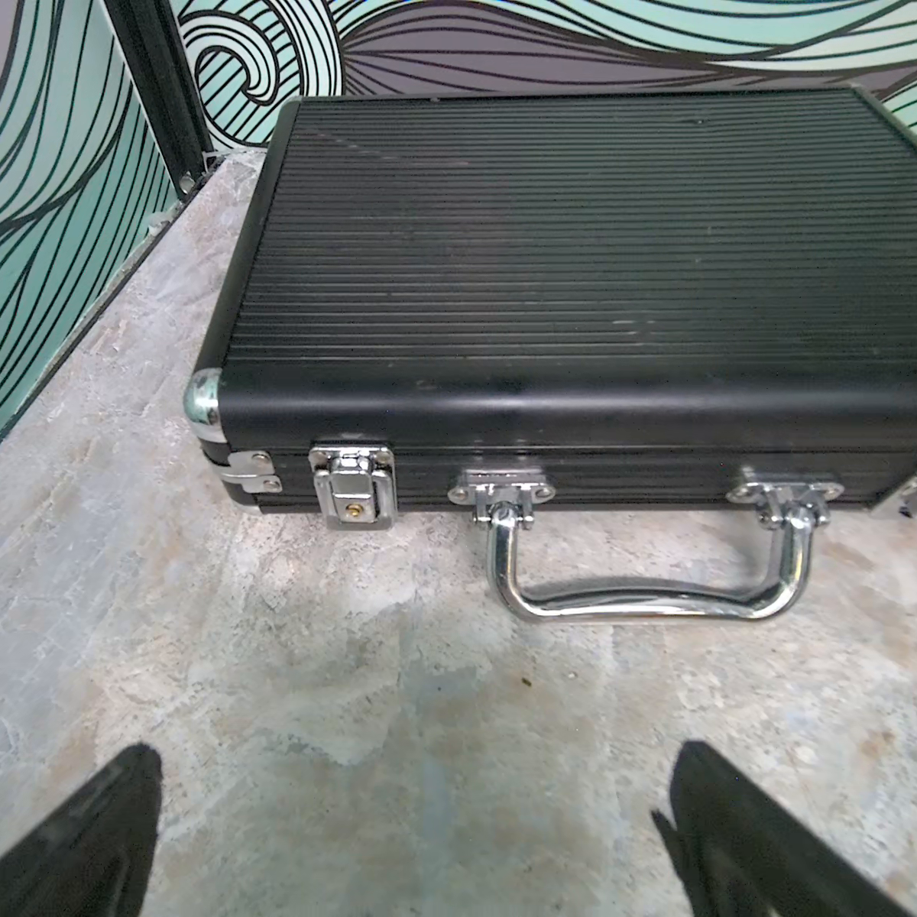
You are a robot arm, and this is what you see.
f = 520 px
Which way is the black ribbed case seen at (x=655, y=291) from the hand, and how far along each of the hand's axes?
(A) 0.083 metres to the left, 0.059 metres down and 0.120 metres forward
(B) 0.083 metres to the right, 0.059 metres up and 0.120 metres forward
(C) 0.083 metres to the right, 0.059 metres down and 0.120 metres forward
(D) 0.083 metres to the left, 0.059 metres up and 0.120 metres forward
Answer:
(B) 0.083 metres to the right, 0.059 metres up and 0.120 metres forward
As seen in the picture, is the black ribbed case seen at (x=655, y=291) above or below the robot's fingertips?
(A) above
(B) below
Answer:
(A) above
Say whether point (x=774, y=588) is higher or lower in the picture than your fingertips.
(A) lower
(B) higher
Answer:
(B) higher
